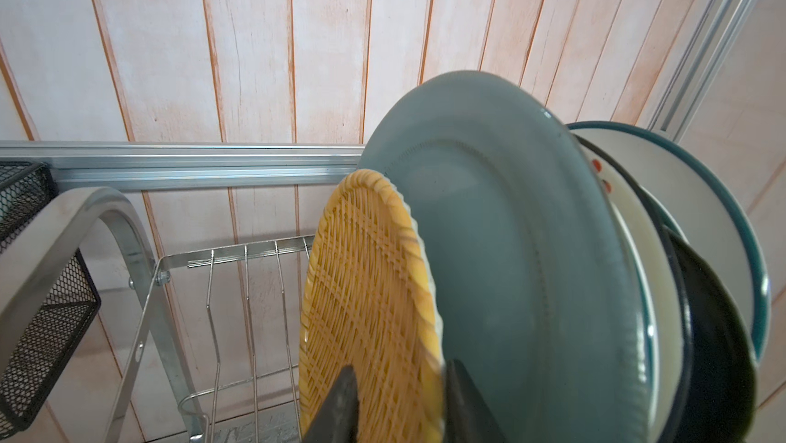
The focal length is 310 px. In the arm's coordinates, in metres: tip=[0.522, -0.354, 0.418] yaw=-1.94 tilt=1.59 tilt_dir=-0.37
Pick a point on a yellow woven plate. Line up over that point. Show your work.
Yellow woven plate: at (371, 325)
Going straight down, the gripper lands at: (395, 418)
Gap right in the picture ≈ -0.011 m
Gap up in the picture ≈ 0.043 m
Picture right, in the arm's axes = (cos(yaw), sin(yaw)) = (cos(-1.94), sin(-1.94)) = (-0.361, -0.933)
Picture up, in the arm's axes = (-sin(yaw), cos(yaw)) = (0.933, -0.361)
Move = gap right × picture right + gap up × picture up = -0.011 × (-0.361, -0.933) + 0.043 × (0.933, -0.361) = (0.044, -0.005) m
New position = tip + move = (0.522, -0.354) + (0.044, -0.005) = (0.566, -0.359) m
Length of the move = √(0.044² + (-0.005)²) = 0.044 m
Lined up to begin with (within 0.02 m)? 0.044 ≥ 0.02, so no
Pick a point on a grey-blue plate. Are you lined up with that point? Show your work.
Grey-blue plate: at (487, 168)
Going straight down, the gripper lands at: (395, 418)
Gap right in the picture ≈ 0.030 m
Gap up in the picture ≈ 0.056 m
Picture right, in the arm's axes = (cos(yaw), sin(yaw)) = (cos(-1.94), sin(-1.94)) = (-0.361, -0.933)
Picture up, in the arm's axes = (-sin(yaw), cos(yaw)) = (0.933, -0.361)
Move = gap right × picture right + gap up × picture up = 0.030 × (-0.361, -0.933) + 0.056 × (0.933, -0.361) = (0.041, -0.048) m
New position = tip + move = (0.522, -0.354) + (0.041, -0.048) = (0.563, -0.402) m
Length of the move = √(0.041² + (-0.048)²) = 0.063 m
Lined up (within 0.02 m)? 0.063 ≥ 0.02, so no
